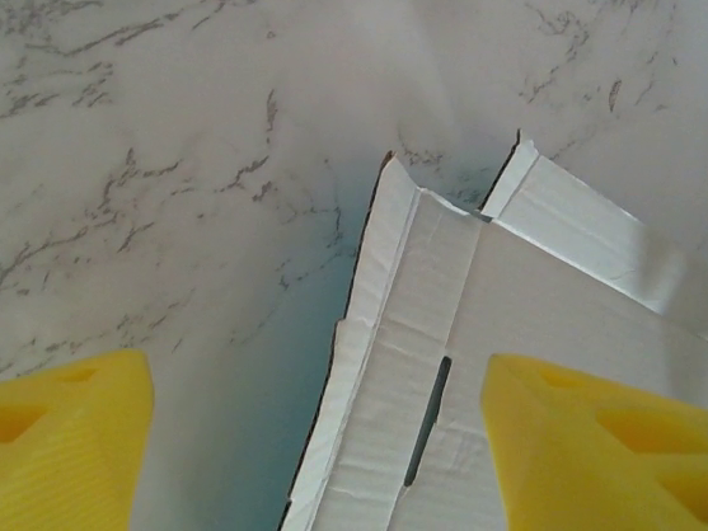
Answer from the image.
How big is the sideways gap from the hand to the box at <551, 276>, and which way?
Approximately 0.083 metres to the right.
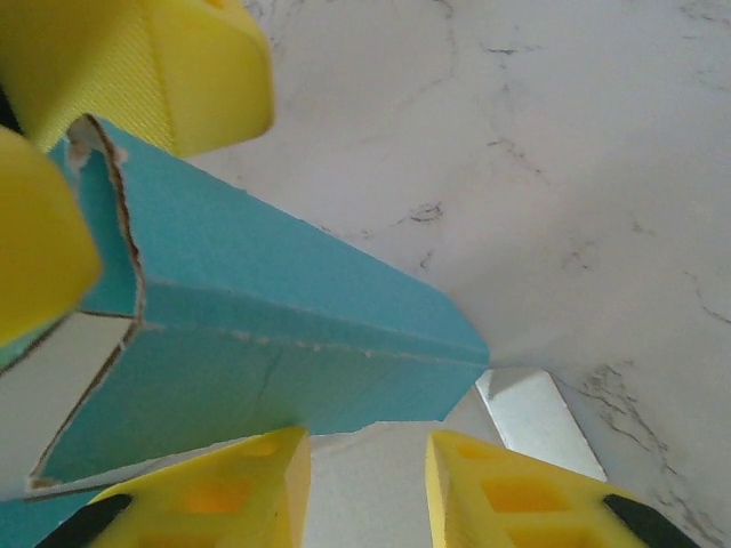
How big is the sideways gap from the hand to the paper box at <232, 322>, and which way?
Approximately 0.017 metres to the left.
